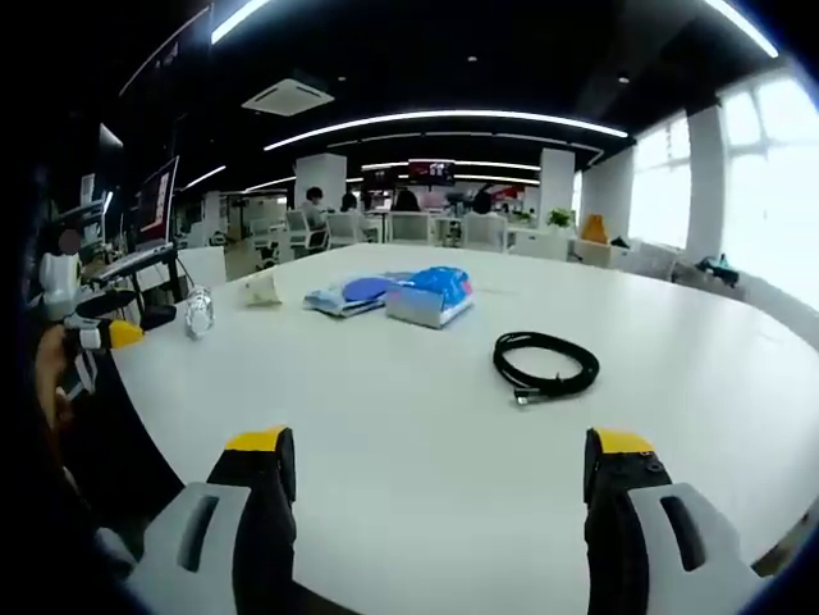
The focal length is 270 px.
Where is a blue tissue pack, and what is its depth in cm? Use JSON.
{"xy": [428, 300], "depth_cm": 39.3}
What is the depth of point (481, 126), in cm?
429.6
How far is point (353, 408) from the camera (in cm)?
23.1
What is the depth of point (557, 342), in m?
0.341
